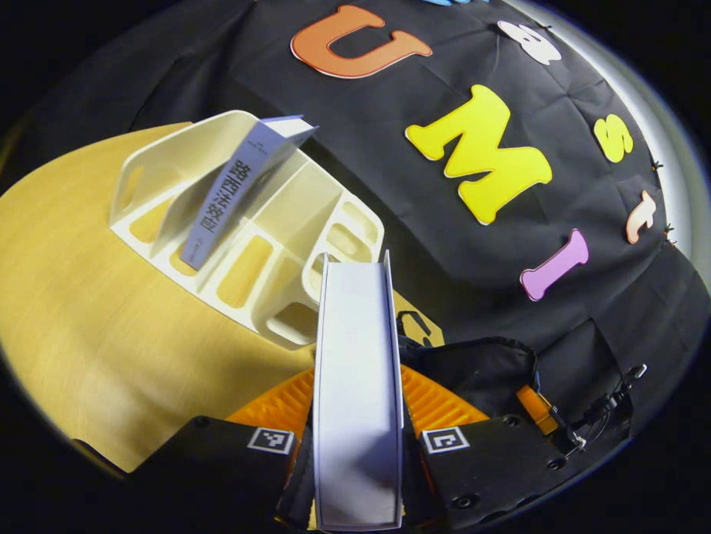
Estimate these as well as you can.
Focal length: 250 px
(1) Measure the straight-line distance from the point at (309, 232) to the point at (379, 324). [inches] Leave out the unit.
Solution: 13.1
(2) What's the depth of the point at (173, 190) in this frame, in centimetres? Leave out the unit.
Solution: 29.6
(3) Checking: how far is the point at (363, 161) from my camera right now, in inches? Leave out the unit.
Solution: 20.8
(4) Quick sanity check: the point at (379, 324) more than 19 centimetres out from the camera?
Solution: no
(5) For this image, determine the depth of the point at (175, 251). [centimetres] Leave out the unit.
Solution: 27.1
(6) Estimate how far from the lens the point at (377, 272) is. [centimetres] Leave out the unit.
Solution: 14.7
